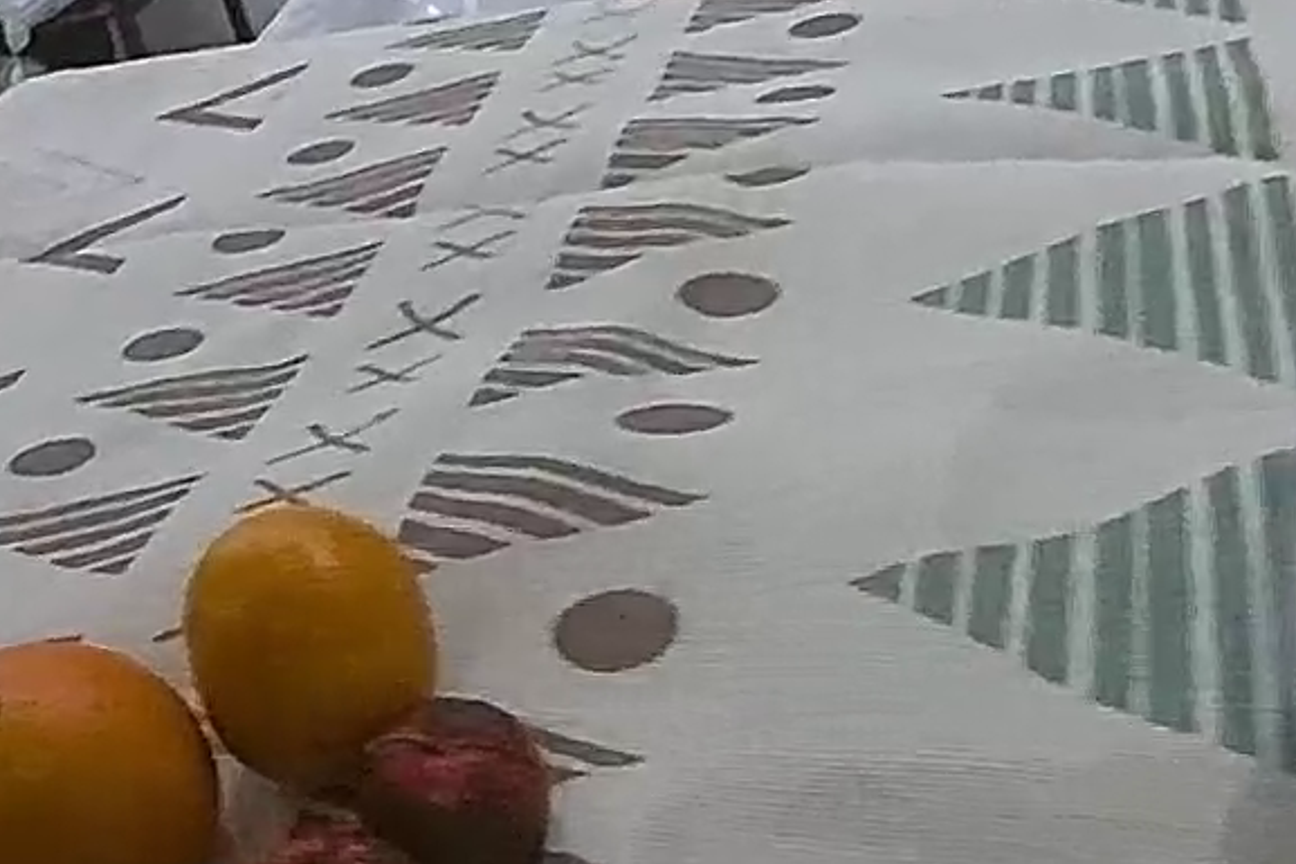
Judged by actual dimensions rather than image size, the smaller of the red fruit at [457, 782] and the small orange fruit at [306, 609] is the red fruit.
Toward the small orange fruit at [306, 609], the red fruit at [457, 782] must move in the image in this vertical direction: up.
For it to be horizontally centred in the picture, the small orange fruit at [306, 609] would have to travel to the right.
